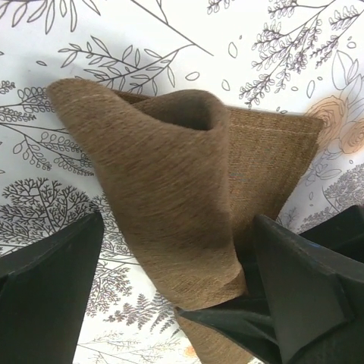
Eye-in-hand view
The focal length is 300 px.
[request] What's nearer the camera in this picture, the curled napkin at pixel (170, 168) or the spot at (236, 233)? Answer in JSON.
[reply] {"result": "curled napkin at pixel (170, 168)"}
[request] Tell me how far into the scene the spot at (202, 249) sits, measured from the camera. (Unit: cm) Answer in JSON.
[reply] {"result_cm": 13.6}
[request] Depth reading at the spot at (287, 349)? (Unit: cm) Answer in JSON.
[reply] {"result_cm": 9.9}
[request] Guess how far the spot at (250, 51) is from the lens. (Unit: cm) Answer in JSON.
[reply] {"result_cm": 13.1}
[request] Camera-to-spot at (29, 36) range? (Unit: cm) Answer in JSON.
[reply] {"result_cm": 9.6}
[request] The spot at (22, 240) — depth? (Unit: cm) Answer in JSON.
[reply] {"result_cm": 13.9}
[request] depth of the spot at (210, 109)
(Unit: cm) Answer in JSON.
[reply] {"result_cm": 11.5}
